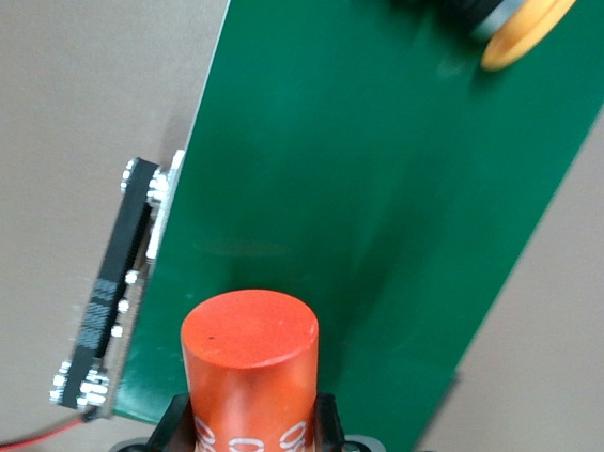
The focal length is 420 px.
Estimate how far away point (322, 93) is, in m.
0.154
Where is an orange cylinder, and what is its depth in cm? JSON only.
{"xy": [249, 340], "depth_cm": 13.1}
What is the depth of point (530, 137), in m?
0.160
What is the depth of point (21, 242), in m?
0.238
